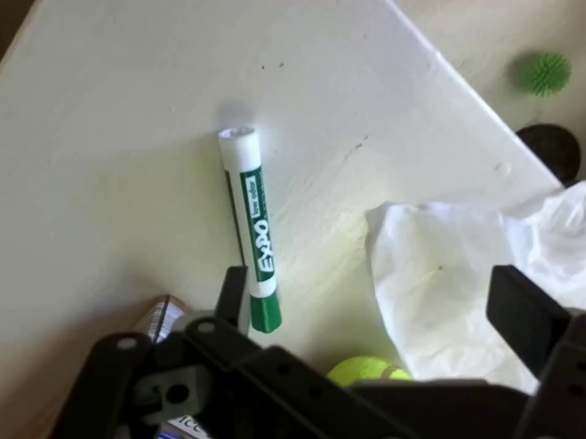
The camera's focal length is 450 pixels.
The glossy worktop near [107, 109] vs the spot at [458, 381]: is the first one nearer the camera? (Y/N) N
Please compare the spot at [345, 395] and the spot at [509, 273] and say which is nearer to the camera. The spot at [345, 395]
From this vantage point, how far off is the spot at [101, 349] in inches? 4.1 in
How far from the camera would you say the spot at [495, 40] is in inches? 16.4 in
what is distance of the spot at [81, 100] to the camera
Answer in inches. 8.2 in
